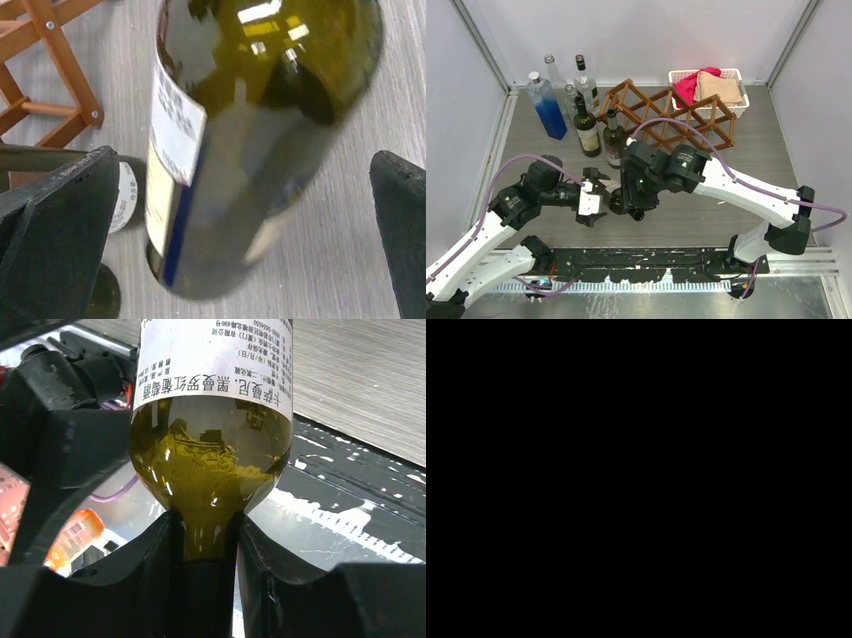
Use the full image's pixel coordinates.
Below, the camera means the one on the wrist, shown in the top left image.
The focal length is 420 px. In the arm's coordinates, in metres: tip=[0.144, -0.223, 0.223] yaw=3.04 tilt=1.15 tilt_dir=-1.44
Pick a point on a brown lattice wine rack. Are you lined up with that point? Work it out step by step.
Brown lattice wine rack: pixel (46, 23)
Where the gripper would land if lowered straight down: (243, 157)
Offset right in the picture ≈ -0.264 m
Offset up in the picture ≈ 0.146 m
Picture right, in the arm's axes = (cos(yaw), sin(yaw)) = (cos(3.04), sin(3.04)) = (-0.995, 0.101)
Picture up, in the arm's axes = (-sin(yaw), cos(yaw)) = (-0.101, -0.995)
Move = offset right × picture right + offset up × picture up = -0.264 × (-0.995, 0.101) + 0.146 × (-0.101, -0.995) = (0.248, -0.172) m
Goal = tip + move = (0.144, -0.223) + (0.248, -0.172) = (0.392, -0.395) m
Distance to move = √(0.248² + (-0.172)²) = 0.302 m
Lined up (within 0.02 m)? 0.302 ≥ 0.02, so no
